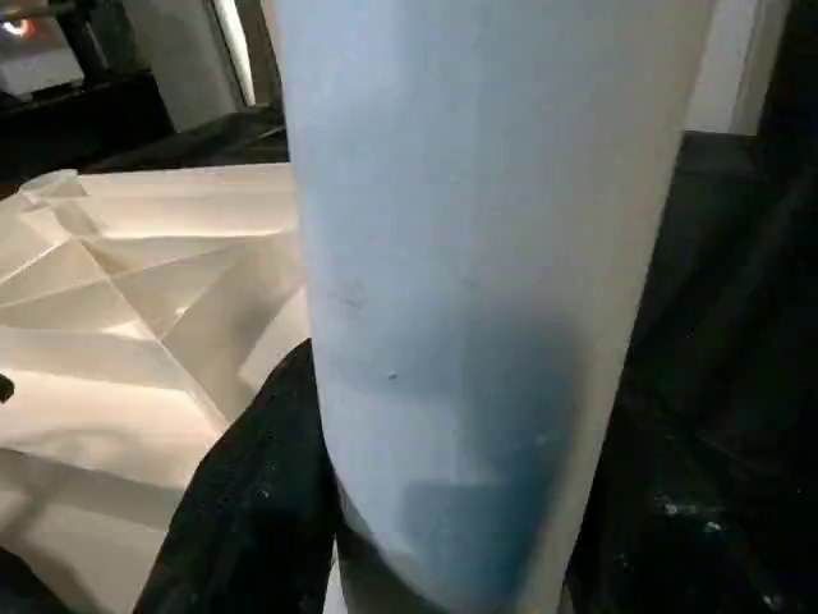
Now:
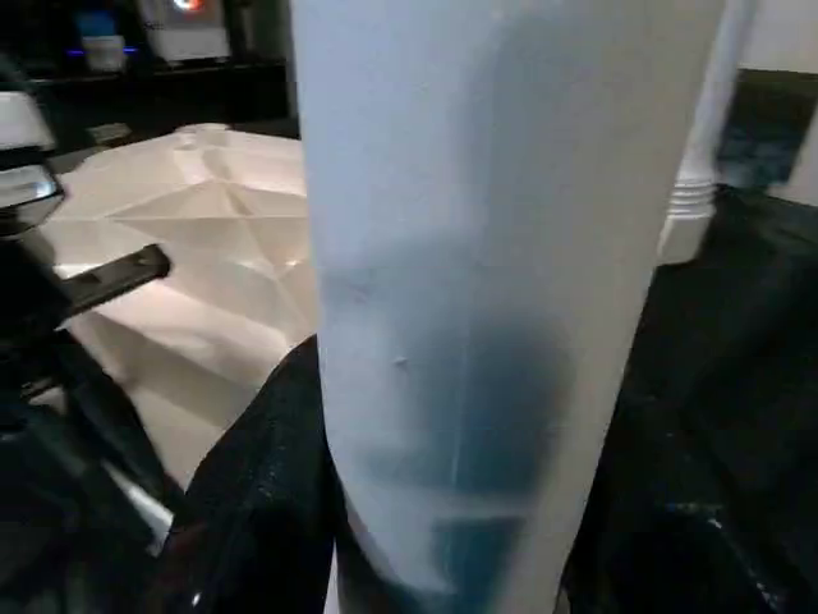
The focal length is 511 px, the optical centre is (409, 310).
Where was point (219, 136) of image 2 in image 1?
[75, 185]
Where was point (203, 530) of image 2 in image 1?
on the gripper
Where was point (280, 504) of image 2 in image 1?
on the gripper
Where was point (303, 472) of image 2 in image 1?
on the gripper
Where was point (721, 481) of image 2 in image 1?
on the gripper
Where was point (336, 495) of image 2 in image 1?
on the gripper
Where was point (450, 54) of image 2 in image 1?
out of view
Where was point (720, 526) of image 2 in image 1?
on the gripper
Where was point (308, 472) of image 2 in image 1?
on the gripper
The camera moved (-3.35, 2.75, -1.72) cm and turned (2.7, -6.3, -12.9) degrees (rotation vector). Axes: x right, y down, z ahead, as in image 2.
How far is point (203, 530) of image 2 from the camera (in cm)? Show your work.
In image 1: it moves with the camera, so can't triangulate
Depth ≈ 5.6 cm
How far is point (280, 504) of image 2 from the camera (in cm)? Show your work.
In image 1: it moves with the camera, so can't triangulate
Depth ≈ 6.0 cm
